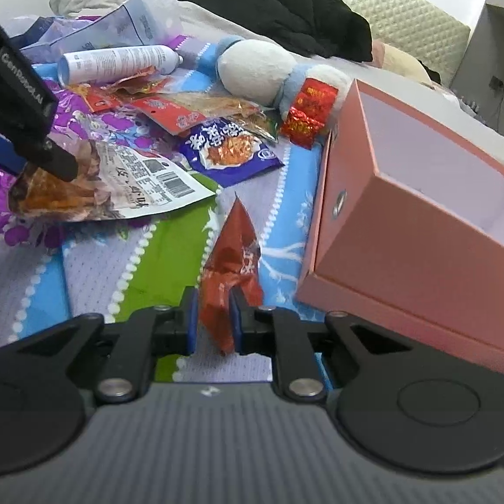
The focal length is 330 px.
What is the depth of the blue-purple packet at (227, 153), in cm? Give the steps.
Real span ~ 9.4 cm
Endpoints: (189, 130), (258, 173)
Span in pixels = sqrt((258 - 189)**2 + (173 - 130)**2) = 81 px
Depth = focal length * real span / span in pixels = 330 * 9.4 / 81 = 38.3 cm
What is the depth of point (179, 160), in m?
0.344
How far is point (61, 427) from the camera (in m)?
0.042
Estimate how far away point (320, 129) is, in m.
0.431
